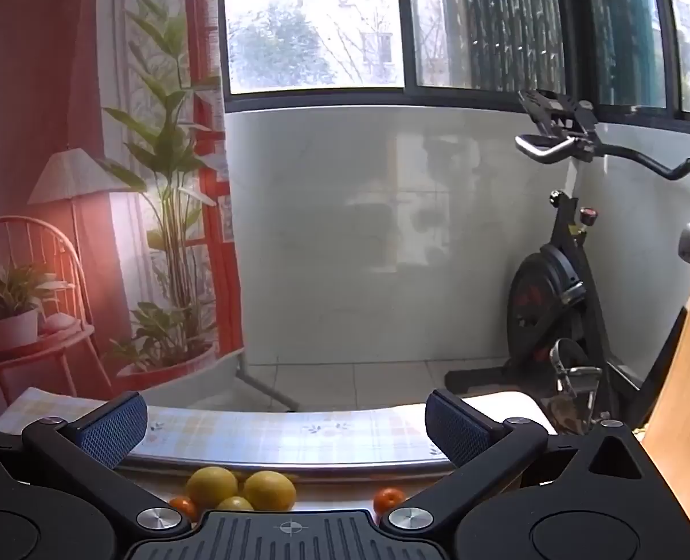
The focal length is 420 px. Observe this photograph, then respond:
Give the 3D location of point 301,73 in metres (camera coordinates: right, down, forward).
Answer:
(-0.144, -0.775, 1.466)

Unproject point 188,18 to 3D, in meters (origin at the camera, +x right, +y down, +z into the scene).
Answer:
(-0.421, -0.761, 1.004)

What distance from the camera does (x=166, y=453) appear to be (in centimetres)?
53.3

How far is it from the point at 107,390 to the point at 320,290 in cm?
84.0

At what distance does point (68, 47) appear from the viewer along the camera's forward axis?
777 millimetres

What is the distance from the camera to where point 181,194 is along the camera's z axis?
113.6cm

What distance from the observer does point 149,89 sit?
3.223 feet

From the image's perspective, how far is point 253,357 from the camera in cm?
165.8

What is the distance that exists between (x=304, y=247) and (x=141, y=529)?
149.9 cm

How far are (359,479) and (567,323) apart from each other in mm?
897

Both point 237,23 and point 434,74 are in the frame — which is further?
point 434,74

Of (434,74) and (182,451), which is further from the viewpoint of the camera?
(434,74)

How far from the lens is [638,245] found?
1122 millimetres

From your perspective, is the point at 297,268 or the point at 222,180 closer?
the point at 222,180

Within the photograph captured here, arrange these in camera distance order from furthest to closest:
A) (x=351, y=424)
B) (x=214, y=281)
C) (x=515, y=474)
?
(x=214, y=281) → (x=351, y=424) → (x=515, y=474)

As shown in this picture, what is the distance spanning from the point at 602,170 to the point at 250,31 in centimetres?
137.0

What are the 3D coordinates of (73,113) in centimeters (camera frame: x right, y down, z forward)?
(-64.9, -42.0, 83.8)

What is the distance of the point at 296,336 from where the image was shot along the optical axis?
1.65 m

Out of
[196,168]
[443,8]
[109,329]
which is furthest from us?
[443,8]

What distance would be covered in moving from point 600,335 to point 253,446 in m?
0.90

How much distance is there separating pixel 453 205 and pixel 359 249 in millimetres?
383

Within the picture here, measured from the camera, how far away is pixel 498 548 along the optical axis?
4.8 centimetres

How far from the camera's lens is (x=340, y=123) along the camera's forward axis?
1405mm
